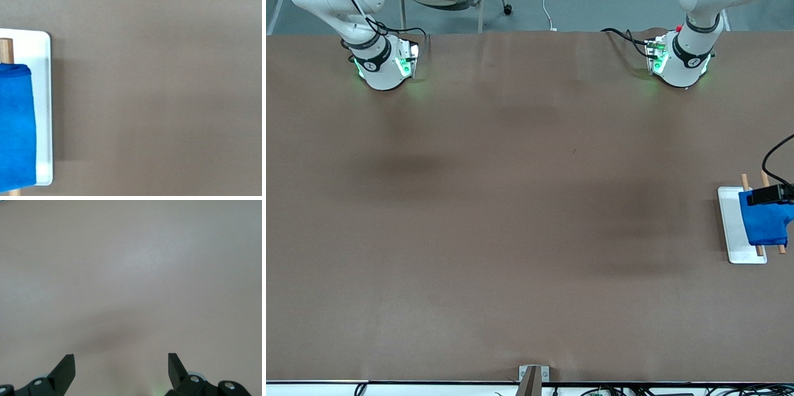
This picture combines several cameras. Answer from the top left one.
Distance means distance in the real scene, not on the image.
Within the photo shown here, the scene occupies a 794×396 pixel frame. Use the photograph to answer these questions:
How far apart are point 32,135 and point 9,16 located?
0.183 m

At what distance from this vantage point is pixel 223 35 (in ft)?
1.643

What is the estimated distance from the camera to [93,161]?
54.0 cm

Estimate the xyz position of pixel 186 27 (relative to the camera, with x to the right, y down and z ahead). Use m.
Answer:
(0.083, -0.104, 0.496)

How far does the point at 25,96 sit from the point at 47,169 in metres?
0.190

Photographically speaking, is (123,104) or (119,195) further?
(119,195)

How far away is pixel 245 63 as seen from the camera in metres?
0.512

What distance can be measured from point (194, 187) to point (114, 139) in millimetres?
167

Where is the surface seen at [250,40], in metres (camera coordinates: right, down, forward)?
(0.184, -0.089, 0.504)

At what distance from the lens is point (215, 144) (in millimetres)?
543

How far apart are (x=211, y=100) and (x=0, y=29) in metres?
0.327

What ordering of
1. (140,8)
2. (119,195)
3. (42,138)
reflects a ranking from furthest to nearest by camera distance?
(119,195)
(42,138)
(140,8)

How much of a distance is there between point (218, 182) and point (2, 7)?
0.433 meters

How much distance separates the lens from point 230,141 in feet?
1.782

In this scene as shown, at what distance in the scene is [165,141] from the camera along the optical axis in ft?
1.763

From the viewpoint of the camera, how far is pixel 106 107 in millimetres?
520

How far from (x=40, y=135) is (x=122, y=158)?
0.134 meters

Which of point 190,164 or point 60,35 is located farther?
point 190,164

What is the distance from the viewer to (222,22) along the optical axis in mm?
496

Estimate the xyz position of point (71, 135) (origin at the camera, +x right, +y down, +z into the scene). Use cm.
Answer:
(-9.4, 5.9, 52.8)

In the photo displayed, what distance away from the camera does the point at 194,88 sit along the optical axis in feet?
1.701

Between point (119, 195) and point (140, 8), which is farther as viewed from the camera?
point (119, 195)

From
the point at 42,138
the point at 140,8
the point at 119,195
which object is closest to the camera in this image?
the point at 140,8
